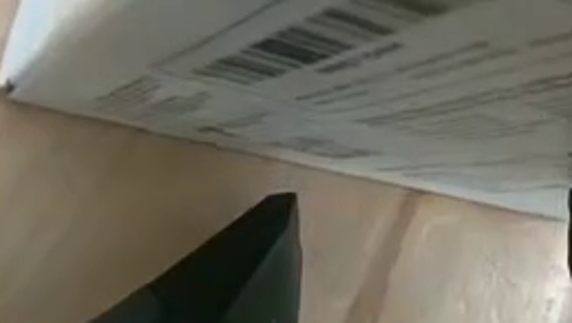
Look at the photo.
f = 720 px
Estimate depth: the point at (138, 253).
Looks like 10.9 cm.
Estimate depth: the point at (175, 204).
Looks like 11.2 cm.
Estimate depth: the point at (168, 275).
Looks like 8.0 cm.
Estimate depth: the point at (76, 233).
Looks like 10.5 cm.
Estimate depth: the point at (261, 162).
Looks like 11.9 cm.
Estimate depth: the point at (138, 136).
Looks like 11.0 cm.
